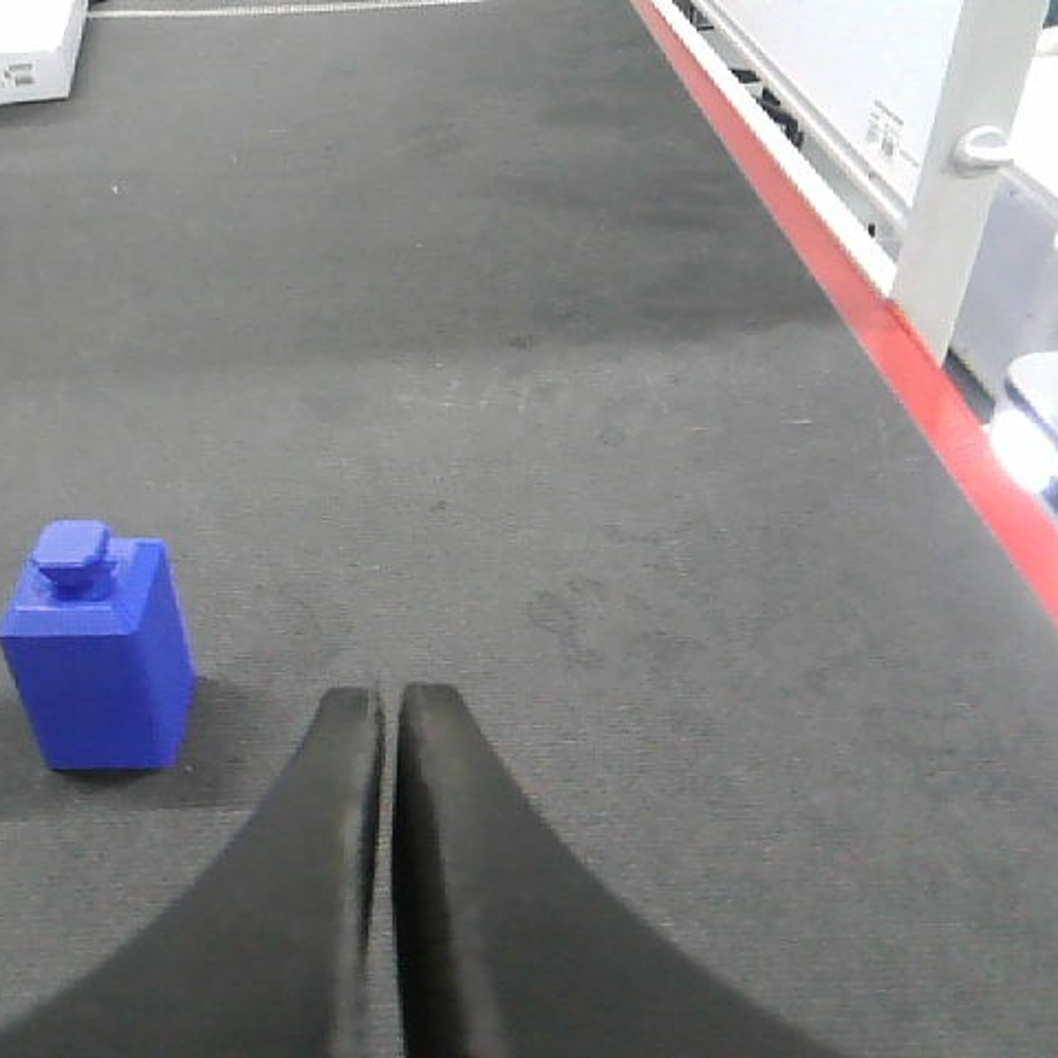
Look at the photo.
Edge to edge, how wide is the bright blue bevelled plastic block? approximately 5.9 cm
Compute the depth of the bright blue bevelled plastic block in camera coordinates. approximately 33.8 cm
